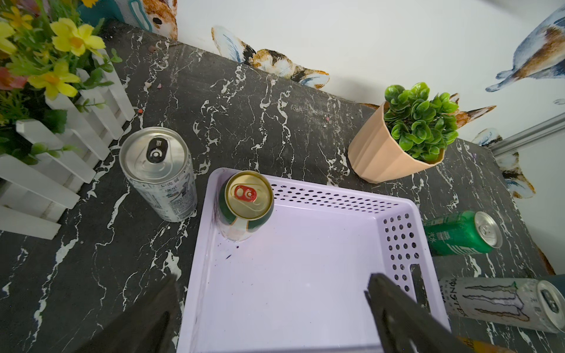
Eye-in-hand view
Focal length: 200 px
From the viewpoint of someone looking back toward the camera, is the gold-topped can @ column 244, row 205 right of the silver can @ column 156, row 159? no
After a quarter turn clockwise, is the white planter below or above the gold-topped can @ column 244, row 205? above
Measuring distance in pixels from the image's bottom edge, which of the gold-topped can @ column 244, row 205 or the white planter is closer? the gold-topped can
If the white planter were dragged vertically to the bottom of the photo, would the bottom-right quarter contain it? no
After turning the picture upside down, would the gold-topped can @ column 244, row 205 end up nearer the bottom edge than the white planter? no
